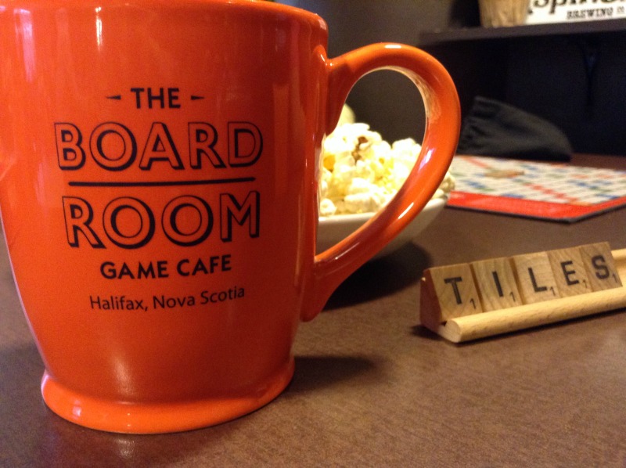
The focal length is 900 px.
### Width of the mug handle at [416, 179] please. (Unit: millimetres)
41 millimeters

### Length of the mug base at [156, 412] (longest side), in millimetres?
70 millimeters

### What's the range from the camera to the mug base at [156, 412], in millimetres?
260 millimeters

